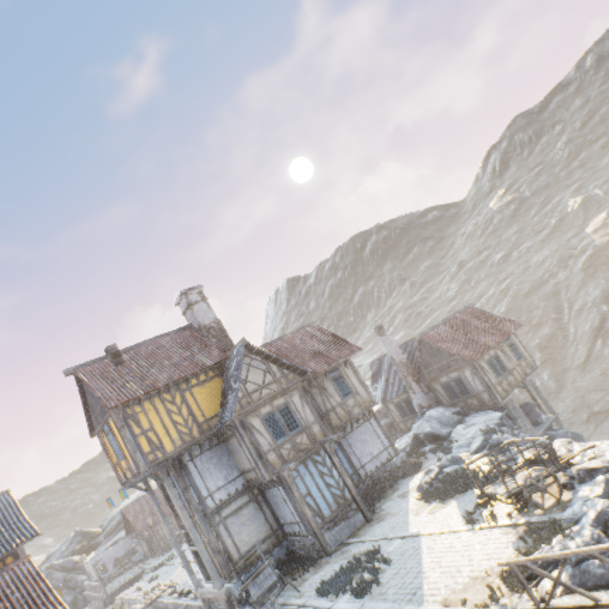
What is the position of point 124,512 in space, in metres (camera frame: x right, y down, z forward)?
(-19.13, 22.25, 44.48)

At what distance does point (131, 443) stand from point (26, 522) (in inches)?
347

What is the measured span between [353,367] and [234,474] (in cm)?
901

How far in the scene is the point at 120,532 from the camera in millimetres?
57067

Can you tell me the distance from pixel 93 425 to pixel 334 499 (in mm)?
12437

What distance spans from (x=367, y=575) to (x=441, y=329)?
20.2 meters

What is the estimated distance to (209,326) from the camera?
24.8 metres

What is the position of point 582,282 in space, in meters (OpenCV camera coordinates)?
(33.72, -2.17, 60.27)

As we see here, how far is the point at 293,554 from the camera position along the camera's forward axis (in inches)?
796

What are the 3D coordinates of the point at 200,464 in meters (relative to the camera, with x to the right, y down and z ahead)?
(-4.88, 7.55, 20.08)

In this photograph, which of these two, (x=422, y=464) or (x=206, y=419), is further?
(x=422, y=464)

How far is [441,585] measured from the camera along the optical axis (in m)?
12.3

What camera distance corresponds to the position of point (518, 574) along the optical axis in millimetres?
9197

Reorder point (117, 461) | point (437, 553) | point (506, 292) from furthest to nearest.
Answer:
1. point (506, 292)
2. point (117, 461)
3. point (437, 553)

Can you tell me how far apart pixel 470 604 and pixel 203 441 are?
12719 millimetres

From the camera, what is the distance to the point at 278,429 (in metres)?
20.5

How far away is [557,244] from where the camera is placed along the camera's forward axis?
74.2 m

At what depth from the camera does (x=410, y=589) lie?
42.1 ft

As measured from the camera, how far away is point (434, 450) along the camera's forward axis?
1003 inches

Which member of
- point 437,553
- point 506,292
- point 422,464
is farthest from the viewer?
point 506,292

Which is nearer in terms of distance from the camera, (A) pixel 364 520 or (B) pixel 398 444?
(A) pixel 364 520

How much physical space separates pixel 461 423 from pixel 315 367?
10.4m

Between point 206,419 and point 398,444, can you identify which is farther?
point 398,444
